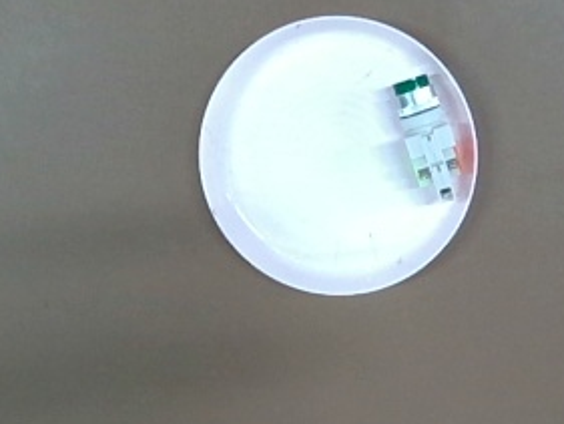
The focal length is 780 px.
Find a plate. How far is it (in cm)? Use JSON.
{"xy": [312, 191], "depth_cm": 53.4}
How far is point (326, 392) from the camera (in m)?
0.568
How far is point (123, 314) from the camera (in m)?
0.563
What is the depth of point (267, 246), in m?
0.542
